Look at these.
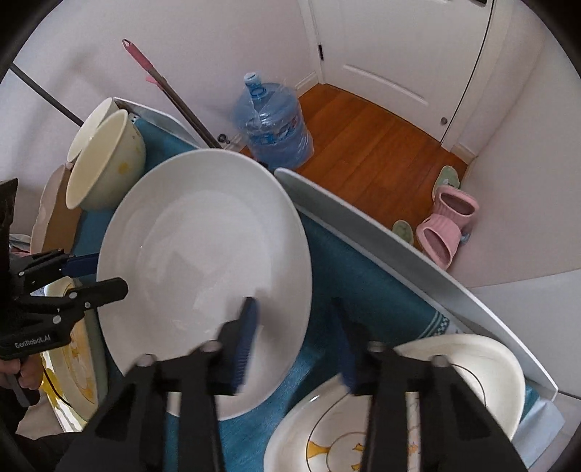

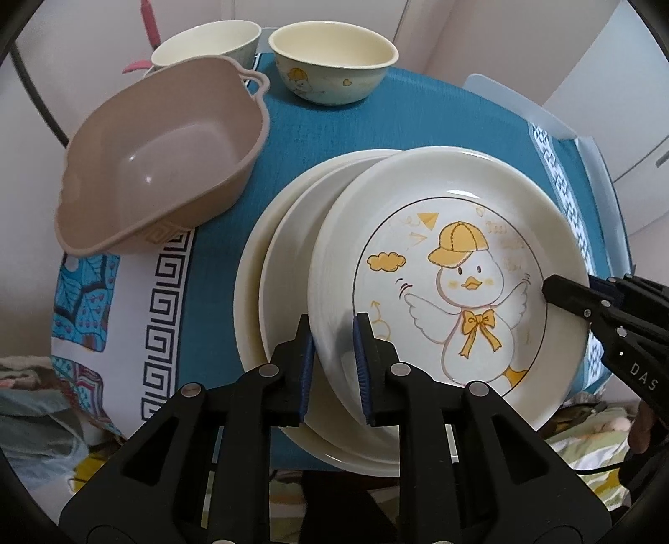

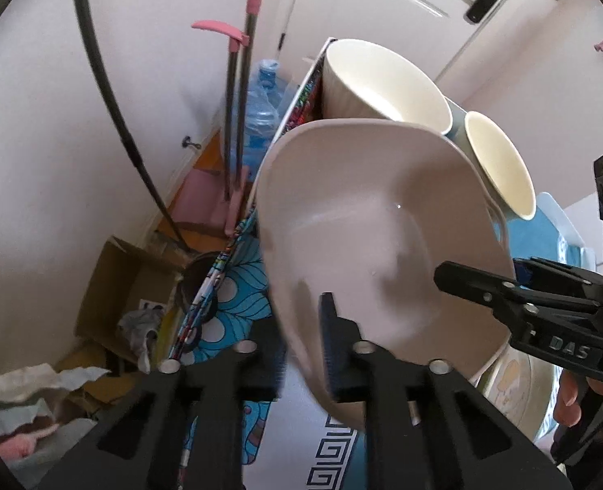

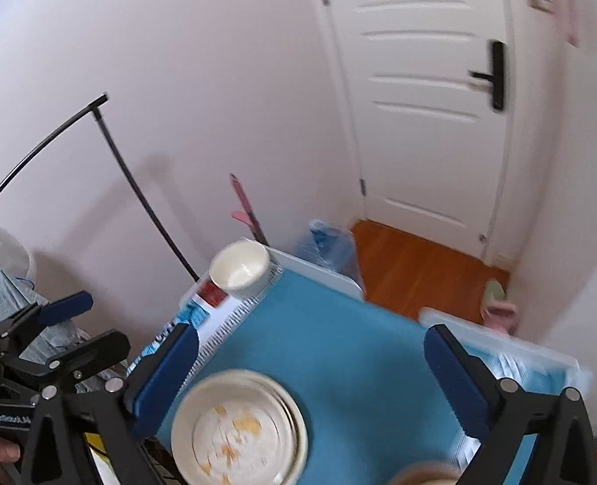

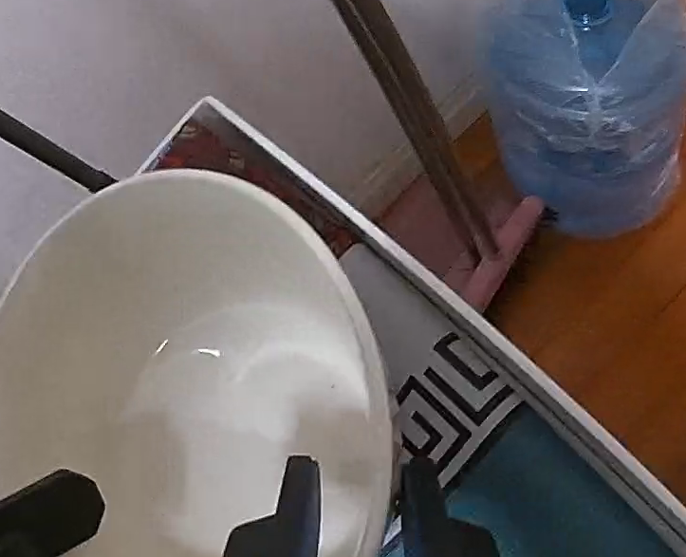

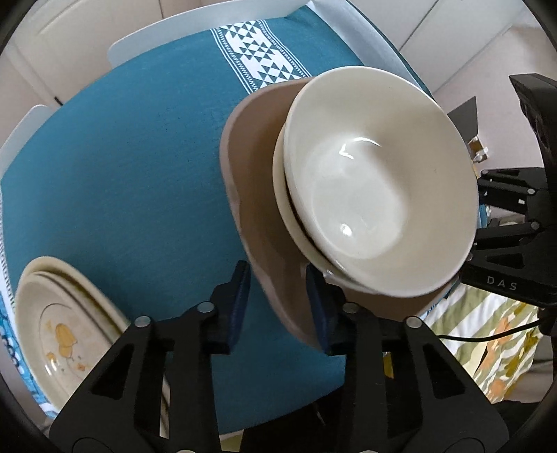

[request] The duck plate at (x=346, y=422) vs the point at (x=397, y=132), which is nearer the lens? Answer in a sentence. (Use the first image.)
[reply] The duck plate at (x=346, y=422) is nearer the lens.
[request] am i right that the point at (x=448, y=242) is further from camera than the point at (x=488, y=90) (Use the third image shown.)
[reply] No
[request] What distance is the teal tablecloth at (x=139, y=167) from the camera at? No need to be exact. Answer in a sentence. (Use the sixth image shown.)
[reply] I'd say 14 cm.
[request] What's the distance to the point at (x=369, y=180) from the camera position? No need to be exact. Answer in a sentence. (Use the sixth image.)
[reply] It's roughly 14 cm from the lens.
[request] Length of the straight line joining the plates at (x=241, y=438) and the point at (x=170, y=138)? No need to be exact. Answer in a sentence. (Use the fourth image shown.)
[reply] The distance is about 82 cm.
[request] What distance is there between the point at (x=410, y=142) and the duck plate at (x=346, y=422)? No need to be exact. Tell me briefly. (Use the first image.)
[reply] roughly 117 cm
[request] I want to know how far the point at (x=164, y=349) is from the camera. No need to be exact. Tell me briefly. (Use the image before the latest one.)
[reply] Maybe 17 cm.
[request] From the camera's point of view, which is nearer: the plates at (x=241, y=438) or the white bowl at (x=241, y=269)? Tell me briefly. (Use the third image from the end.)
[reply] Should be the plates.
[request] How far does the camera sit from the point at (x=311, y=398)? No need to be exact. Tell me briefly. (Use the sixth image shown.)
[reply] Close to 14 cm.
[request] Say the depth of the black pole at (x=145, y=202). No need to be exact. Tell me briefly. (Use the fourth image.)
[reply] 59 cm or so.
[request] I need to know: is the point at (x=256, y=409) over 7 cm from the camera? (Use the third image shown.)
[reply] Yes
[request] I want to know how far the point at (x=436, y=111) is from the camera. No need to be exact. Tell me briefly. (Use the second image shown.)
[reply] Around 26 cm.
